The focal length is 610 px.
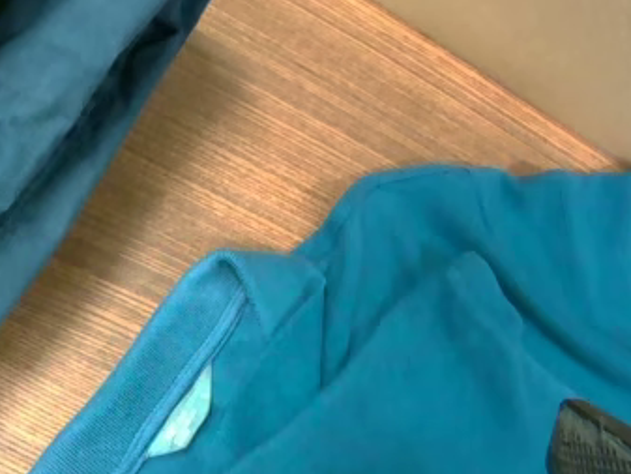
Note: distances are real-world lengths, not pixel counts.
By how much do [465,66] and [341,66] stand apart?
0.093m

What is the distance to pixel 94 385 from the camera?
282 millimetres

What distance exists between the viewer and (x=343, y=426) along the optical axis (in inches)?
12.31

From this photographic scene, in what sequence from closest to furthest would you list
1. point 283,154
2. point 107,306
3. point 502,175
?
1. point 107,306
2. point 283,154
3. point 502,175

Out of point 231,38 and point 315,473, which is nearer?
point 315,473

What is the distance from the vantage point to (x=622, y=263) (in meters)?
0.416

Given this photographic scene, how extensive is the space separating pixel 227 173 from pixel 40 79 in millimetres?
136

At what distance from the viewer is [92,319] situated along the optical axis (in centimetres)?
28.9

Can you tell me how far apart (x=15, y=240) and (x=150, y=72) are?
0.090 m

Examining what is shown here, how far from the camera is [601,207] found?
1.386ft

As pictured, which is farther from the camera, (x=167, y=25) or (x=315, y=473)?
(x=315, y=473)

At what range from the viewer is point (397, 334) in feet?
1.113

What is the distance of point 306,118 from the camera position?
0.361 m

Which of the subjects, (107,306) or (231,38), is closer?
(107,306)

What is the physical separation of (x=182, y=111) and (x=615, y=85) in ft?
0.861

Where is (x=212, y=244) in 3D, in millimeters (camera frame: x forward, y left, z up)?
(321, 55, -4)

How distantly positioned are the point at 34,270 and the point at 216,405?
113 millimetres

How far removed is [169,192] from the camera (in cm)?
31.9

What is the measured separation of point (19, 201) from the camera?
0.221 metres

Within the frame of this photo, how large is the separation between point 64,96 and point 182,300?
4.70 inches

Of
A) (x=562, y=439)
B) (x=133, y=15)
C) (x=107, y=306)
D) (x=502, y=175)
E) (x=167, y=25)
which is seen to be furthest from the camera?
(x=502, y=175)

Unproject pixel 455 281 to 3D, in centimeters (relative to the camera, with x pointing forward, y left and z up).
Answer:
(36.5, -8.1, -2.6)

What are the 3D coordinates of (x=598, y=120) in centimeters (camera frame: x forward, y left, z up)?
(41.9, -18.7, 7.8)
